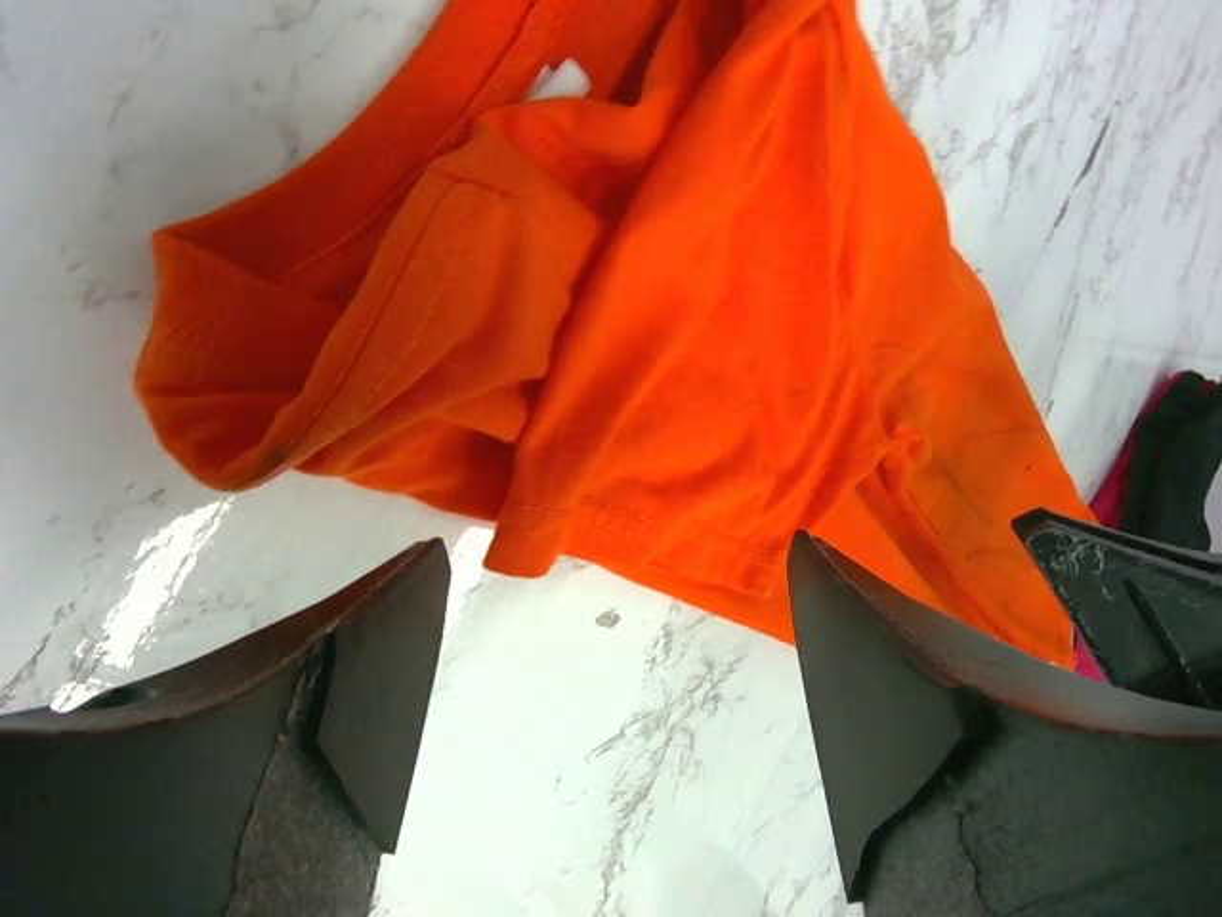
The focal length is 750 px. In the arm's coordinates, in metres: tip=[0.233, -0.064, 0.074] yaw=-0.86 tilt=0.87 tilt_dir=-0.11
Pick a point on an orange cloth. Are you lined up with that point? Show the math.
Orange cloth: at (663, 323)
Where the gripper would land, going straight down: (463, 478)
Gap right in the picture ≈ 0.060 m
Gap up in the picture ≈ 0.034 m
Picture right, in the arm's axes = (cos(yaw), sin(yaw)) = (cos(-0.86), sin(-0.86)) = (0.652, -0.758)
Picture up, in the arm's axes = (-sin(yaw), cos(yaw)) = (0.758, 0.652)
Move = gap right × picture right + gap up × picture up = 0.060 × (0.652, -0.758) + 0.034 × (0.758, 0.652) = (0.065, -0.023) m
Target = tip + move = (0.233, -0.064) + (0.065, -0.023) = (0.298, -0.087) m
Length of the move = √(0.065² + (-0.023)²) = 0.069 m
Lined up (within 0.02 m)? 0.069 ≥ 0.02, so no
